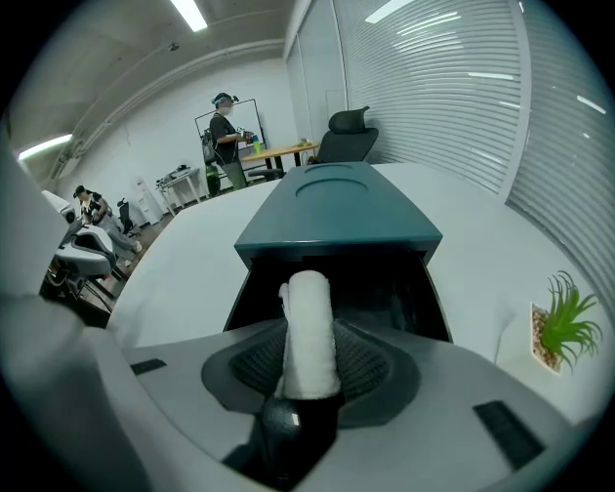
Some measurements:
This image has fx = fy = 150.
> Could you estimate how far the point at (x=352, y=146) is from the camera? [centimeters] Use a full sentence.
Relative to the camera, the point at (x=352, y=146) sits at a depth of 75.0 centimeters.
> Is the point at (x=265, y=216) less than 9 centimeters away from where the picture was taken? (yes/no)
No.
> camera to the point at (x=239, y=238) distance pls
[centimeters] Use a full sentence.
From the lens, the point at (x=239, y=238) is about 11.0 centimeters away.
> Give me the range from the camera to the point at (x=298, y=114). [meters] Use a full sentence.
From the viewpoint of this photo, the point at (x=298, y=114) is 2.164 meters away.
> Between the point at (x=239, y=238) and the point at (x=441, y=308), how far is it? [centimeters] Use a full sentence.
The straight-line distance between the point at (x=441, y=308) and the point at (x=239, y=238) is 14.5 centimeters.
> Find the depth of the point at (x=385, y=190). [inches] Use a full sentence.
The z-distance from the camera to the point at (x=385, y=190) is 5.7 inches.
